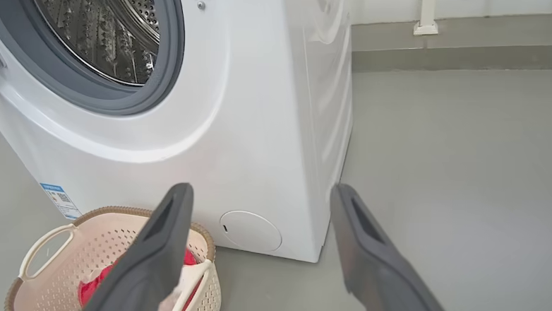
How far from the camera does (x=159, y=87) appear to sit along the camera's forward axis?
0.480 meters

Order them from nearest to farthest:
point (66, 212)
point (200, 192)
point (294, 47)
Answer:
1. point (294, 47)
2. point (200, 192)
3. point (66, 212)

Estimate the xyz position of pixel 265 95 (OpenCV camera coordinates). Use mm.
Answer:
(-12, -71, 419)

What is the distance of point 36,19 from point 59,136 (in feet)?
0.655

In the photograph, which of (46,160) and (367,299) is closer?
(367,299)

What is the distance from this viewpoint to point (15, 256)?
2.502 feet

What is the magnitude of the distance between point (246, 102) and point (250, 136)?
51 millimetres

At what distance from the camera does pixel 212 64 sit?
0.431m

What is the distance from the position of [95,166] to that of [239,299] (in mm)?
358

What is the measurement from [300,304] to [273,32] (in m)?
0.437

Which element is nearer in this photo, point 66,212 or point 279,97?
point 279,97

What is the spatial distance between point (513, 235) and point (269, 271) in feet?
1.452

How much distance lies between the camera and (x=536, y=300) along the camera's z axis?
532 mm

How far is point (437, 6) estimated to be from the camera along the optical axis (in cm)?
129.7

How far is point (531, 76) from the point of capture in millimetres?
1055

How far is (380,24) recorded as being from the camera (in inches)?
53.28

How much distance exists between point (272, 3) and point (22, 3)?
0.450 metres

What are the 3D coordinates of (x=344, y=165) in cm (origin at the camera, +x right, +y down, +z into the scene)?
(16.7, 2.5, 85.4)

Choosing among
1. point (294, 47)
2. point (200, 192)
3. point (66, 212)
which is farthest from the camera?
point (66, 212)

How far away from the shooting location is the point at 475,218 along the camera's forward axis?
0.676m

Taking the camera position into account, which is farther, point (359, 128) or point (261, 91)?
point (359, 128)

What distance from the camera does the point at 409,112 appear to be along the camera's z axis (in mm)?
1005

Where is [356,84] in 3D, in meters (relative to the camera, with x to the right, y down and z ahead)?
(0.266, -0.235, 1.179)
